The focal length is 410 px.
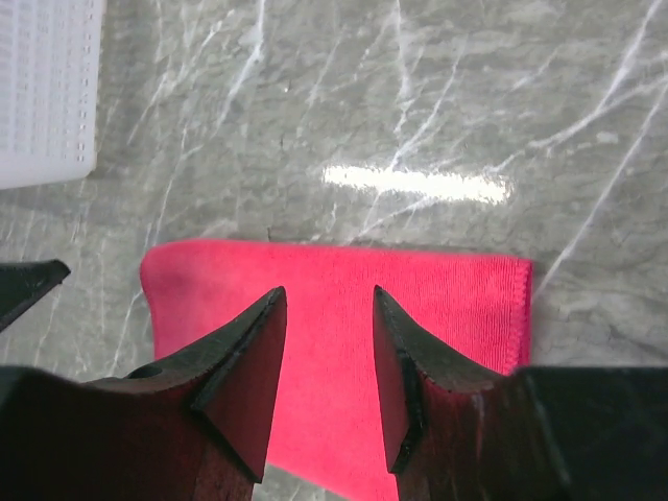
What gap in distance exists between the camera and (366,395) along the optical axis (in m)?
0.25

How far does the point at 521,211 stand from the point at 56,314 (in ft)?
1.70

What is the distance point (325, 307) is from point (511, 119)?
0.510 feet

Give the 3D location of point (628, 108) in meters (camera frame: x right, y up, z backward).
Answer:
(0.131, 0.064, -0.186)

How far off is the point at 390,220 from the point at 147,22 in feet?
1.02

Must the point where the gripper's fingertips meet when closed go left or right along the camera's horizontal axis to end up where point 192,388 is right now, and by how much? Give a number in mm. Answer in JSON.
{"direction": "left", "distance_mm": 18}

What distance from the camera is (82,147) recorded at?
40.4cm

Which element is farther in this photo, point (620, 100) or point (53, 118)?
point (53, 118)

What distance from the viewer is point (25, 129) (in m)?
0.34

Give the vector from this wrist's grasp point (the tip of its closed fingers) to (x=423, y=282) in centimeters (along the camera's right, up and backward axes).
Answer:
(5.1, -0.1, -8.3)

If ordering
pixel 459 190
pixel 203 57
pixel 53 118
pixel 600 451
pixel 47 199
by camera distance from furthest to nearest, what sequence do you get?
pixel 47 199 → pixel 53 118 → pixel 203 57 → pixel 459 190 → pixel 600 451

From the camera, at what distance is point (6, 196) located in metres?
0.55

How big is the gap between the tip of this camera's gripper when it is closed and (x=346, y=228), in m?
0.12

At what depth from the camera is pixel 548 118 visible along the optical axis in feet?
0.67

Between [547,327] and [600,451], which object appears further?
[547,327]

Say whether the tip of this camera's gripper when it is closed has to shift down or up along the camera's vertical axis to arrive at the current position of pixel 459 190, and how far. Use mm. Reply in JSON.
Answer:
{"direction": "up", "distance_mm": 51}

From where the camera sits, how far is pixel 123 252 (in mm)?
402

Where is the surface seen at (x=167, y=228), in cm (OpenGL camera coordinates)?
(-15.6, 1.8, -36.4)

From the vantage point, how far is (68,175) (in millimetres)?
403

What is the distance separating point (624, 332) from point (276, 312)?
6.51 inches

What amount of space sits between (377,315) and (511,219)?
123 millimetres

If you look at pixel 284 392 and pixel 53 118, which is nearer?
pixel 284 392

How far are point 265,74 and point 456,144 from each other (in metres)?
0.16

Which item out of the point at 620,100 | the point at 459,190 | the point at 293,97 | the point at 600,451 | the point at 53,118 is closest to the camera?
the point at 600,451

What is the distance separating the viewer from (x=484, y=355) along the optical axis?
0.21m

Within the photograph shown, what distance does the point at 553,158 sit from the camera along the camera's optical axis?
0.665 ft

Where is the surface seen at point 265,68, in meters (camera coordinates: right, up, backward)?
(-0.056, 0.132, -0.300)
